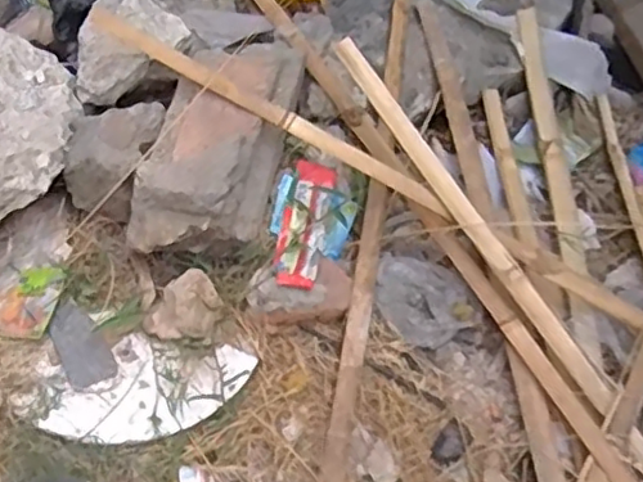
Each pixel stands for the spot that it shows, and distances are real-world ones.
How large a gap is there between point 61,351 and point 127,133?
0.284 metres

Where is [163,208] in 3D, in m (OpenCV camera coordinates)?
(-0.185, -0.037, 0.858)

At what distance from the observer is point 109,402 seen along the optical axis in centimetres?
85.2

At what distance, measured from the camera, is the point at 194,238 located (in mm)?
883

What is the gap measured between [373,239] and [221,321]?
0.730ft

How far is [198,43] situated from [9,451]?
0.602 meters

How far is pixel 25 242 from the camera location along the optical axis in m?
0.929

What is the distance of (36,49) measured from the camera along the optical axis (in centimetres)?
98.4

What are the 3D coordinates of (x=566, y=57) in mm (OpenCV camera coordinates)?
(357, -283, 1248)

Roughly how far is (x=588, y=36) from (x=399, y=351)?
0.661m

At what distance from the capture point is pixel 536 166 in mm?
1135

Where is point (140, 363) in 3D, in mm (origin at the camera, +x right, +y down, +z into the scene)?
(-219, 148, 885)

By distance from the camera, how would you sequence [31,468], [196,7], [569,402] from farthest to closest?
[196,7], [569,402], [31,468]

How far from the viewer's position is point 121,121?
2.969 ft

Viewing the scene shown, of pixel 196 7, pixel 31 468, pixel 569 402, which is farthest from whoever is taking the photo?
pixel 196 7

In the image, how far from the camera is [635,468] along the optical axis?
2.894 feet

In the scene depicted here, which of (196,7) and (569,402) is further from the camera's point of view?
(196,7)

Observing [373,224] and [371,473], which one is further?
[373,224]

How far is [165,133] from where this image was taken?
0.898 m

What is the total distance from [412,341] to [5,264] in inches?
20.28

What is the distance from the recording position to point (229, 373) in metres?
0.890

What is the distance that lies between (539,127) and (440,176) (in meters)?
0.251
